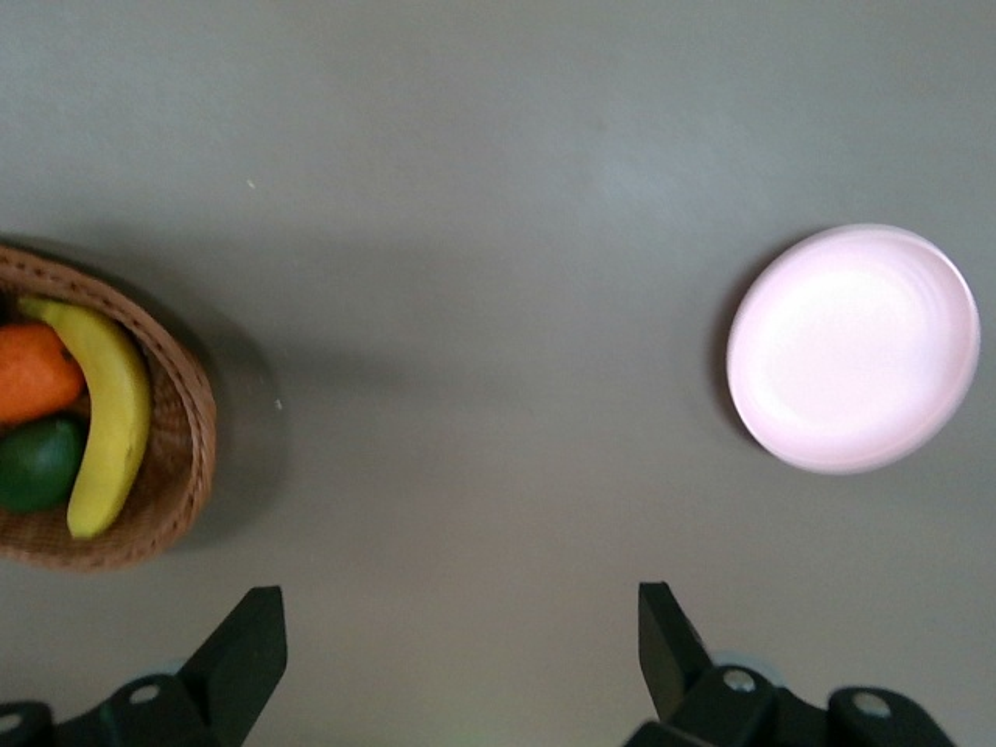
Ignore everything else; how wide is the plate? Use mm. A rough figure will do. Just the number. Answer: 197
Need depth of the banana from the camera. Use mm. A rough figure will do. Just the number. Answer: 444
